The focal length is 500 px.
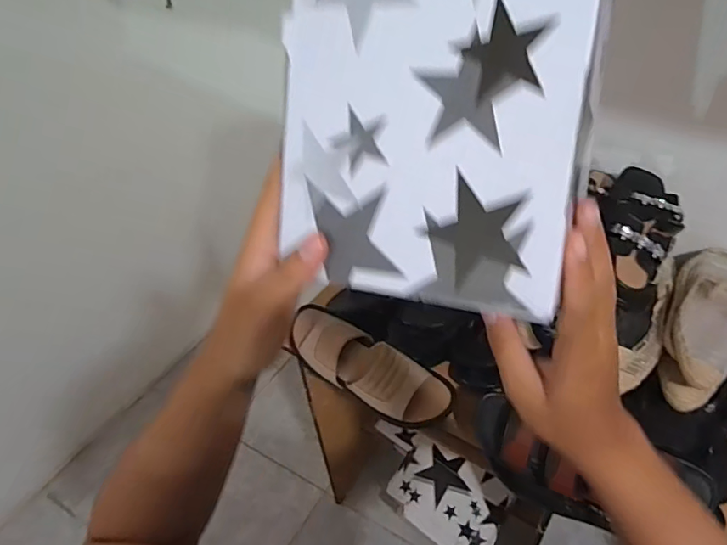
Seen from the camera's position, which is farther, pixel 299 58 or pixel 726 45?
pixel 726 45

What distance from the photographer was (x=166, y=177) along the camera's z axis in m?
1.296

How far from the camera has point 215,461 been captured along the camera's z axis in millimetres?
368

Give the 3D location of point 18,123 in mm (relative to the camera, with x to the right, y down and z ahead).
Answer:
(-461, -201, 716)

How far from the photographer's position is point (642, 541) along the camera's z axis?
0.282 meters

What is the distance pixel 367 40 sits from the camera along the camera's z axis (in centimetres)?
23.6

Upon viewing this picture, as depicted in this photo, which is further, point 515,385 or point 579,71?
point 515,385

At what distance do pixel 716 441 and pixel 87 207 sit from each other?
128.4cm

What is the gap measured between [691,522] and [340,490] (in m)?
1.258

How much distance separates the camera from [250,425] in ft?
5.091

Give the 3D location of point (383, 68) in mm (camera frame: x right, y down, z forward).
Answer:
(10, -97, 235)

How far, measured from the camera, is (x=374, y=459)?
144.6cm

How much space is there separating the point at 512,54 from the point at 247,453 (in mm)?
1505

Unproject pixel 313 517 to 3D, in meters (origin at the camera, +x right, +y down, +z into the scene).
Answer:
(-0.134, 0.679, 1.393)

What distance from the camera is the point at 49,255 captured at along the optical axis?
1.066 metres

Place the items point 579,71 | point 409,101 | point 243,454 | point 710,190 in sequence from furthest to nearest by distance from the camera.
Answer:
1. point 243,454
2. point 710,190
3. point 409,101
4. point 579,71

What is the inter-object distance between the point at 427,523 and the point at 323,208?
1.108 metres

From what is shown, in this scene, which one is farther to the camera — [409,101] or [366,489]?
[366,489]

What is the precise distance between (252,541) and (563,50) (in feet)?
4.775

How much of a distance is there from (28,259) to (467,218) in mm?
1043

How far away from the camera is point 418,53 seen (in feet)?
0.741

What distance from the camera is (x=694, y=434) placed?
0.695 m

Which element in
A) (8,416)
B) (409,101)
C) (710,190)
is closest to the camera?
(409,101)
